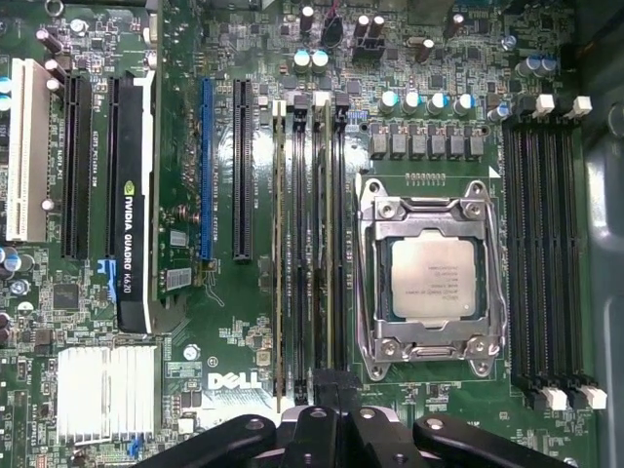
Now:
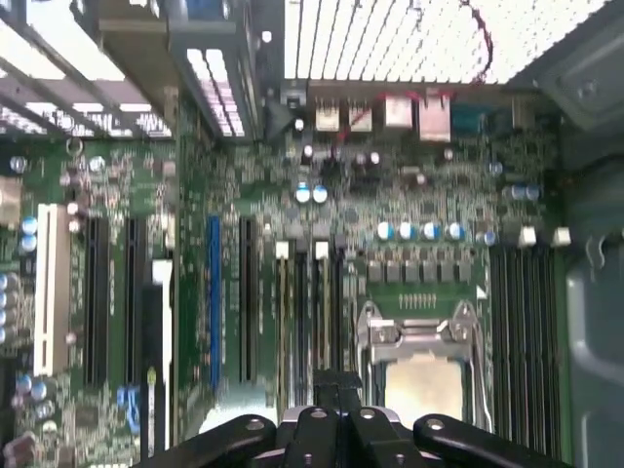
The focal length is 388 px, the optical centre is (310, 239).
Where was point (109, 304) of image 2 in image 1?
[91, 176]
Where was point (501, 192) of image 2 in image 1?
[514, 67]
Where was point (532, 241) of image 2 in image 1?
[550, 107]
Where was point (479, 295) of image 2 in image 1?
[491, 176]
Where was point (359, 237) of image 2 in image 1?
[362, 109]
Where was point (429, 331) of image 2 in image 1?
[438, 208]
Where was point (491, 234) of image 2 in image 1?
[505, 107]
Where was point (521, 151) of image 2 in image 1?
[535, 25]
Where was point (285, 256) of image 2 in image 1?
[282, 115]
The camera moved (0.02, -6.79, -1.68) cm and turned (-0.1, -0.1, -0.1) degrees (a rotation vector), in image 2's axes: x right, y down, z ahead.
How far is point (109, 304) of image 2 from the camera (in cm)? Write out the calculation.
Match in image 1: (91, 176)
Lens distortion: small
Without the rotation = (91, 176) rotated by (0.1, 0.1, 0.1) degrees = (92, 175)
Shift in y = 175 - 304 = -129 px
Pixels from centre = 175 - 239 = -64 px
Depth = (focal length × move down - pixels from centre × move ahead) / shift = (388 × (-6.79) - (-64) × (-1.68)) / (-129) = (-2634.52 - 107.52) / (-129) = -2742.04 / (-129) = 21.3 cm
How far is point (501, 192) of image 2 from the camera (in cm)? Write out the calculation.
Match in image 1: (514, 67)
Lens distortion: small
Without the rotation = (514, 67) rotated by (0.1, 0.1, 0.1) degrees = (515, 66)
Shift in y = 66 - 192 = -126 px
Pixels from centre = 66 - 239 = -173 px
Depth = (focal length × move down - pixels from centre × move ahead) / shift = (388 × (-6.79) - (-173) × (-1.68)) / (-126) = (-2634.52 - 290.64) / (-126) = -2925.16 / (-126) = 23.2 cm
